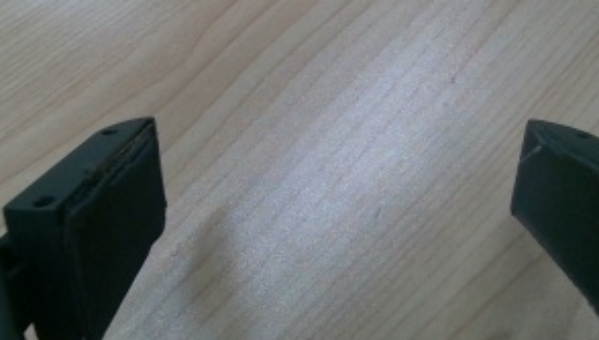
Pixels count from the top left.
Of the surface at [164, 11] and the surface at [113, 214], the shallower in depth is the surface at [113, 214].
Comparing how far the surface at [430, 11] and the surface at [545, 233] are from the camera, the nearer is the surface at [545, 233].
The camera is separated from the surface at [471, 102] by 13.3 cm.
